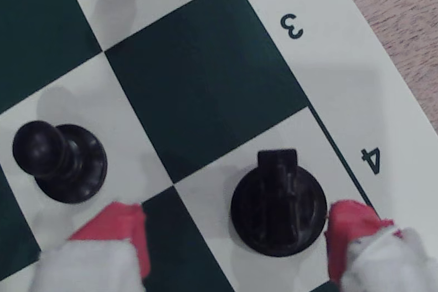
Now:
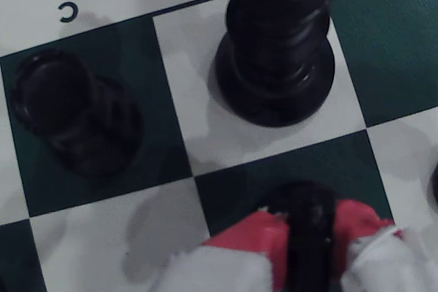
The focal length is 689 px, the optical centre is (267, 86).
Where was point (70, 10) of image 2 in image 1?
out of view
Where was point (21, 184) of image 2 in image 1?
out of view
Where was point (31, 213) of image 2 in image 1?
out of view
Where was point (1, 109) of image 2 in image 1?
out of view
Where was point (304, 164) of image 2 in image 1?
out of view
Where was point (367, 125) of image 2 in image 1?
out of view
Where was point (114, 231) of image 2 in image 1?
out of view
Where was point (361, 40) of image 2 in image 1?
out of view
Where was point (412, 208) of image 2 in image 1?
out of view
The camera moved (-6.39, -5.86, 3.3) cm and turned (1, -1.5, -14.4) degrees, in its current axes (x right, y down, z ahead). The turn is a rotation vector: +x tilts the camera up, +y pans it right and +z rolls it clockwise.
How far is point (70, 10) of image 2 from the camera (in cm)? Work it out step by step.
Match in image 1: out of view, so can't triangulate
Estimated depth ≈ 14.9 cm
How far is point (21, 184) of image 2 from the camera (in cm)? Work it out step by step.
Match in image 1: out of view, so can't triangulate
Estimated depth ≈ 13.9 cm
